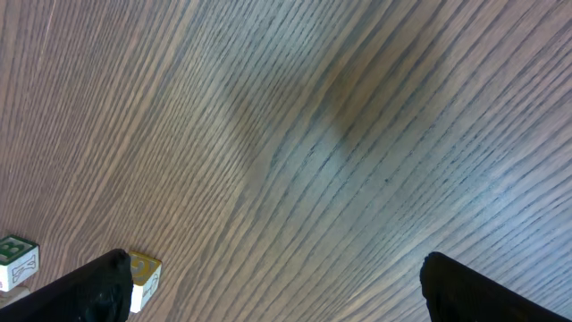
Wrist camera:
The lateral move that lines the hand up with the block at pixel (x=19, y=249) is twenty-four centimetres to the left.
The fingertips would draw even with the block at pixel (x=19, y=249) after a forward move of thirteen centimetres.
